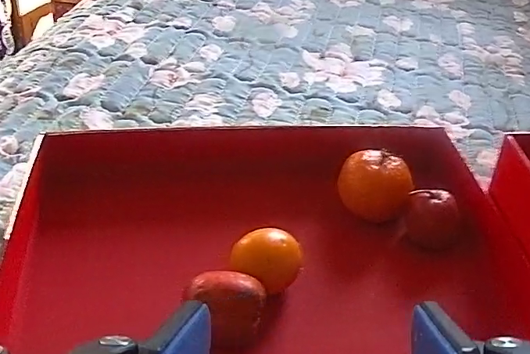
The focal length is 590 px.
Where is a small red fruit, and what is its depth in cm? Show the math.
Location: (434, 219)
Edge pixels: (428, 251), (436, 189)
Size in pixels = √((436 - 428)² + (251 - 189)²) = 63 px
Actual size ≈ 3.2 cm
Distance from the camera = focal length × actual size / size in pixels = 590 × 3.2 / 63 = 30.0 cm
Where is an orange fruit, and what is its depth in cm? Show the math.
Location: (266, 259)
Edge pixels: (241, 238), (297, 276)
Size in pixels = √((297 - 241)² + (276 - 238)²) = 68 px
Actual size ≈ 3.1 cm
Distance from the camera = focal length × actual size / size in pixels = 590 × 3.1 / 68 = 26.9 cm
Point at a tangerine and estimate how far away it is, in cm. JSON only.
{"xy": [374, 185], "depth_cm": 30.8}
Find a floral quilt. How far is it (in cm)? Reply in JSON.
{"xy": [273, 38], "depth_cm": 49.0}
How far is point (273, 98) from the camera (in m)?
0.42
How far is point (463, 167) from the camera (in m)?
0.32
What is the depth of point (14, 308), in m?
0.24
